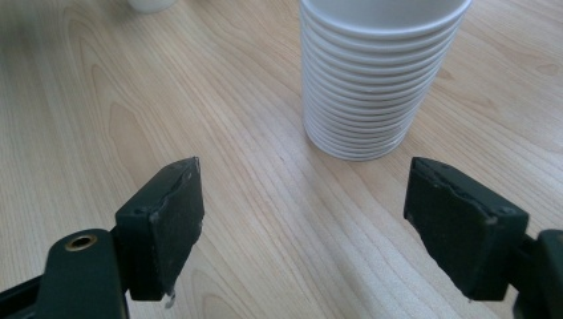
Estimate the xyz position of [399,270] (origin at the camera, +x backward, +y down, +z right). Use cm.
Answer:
(-15.3, 5.9, 6.3)

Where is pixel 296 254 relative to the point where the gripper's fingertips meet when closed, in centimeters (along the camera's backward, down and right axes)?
(-5.0, 4.7, 0.0)

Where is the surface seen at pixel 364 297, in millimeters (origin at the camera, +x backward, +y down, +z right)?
(-148, 71, 43)

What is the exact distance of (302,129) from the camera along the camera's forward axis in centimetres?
20.6

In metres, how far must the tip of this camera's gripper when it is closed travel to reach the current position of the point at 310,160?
0.081

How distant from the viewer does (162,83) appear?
242 mm

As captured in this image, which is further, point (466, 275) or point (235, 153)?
point (235, 153)

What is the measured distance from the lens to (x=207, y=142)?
0.207 meters

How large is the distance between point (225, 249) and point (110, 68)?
0.202 metres

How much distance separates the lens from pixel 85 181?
0.200 meters

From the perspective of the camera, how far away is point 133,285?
0.215 feet

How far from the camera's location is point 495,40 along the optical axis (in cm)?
23.2

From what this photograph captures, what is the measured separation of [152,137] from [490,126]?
0.779ft

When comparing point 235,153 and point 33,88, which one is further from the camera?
point 33,88

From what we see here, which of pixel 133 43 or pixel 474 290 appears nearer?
pixel 474 290

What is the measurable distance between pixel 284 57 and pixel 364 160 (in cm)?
11.6

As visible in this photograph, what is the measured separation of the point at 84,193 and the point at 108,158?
0.028m

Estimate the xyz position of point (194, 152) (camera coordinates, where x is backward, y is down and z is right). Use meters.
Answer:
(-0.204, -0.005, -0.061)

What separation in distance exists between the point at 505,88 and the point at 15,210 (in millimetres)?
352

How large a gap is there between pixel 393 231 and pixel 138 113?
20.3 centimetres

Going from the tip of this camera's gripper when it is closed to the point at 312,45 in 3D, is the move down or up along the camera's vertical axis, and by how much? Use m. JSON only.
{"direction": "up", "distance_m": 0.058}

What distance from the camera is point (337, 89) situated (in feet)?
0.459

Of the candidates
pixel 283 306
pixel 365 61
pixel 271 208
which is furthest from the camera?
pixel 271 208

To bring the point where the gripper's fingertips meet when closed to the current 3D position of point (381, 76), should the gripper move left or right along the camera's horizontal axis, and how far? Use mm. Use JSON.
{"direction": "right", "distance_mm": 36}

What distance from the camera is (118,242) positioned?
0.064 meters

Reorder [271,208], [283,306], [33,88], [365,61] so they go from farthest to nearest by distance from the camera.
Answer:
[33,88], [271,208], [283,306], [365,61]

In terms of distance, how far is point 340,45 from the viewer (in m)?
0.118
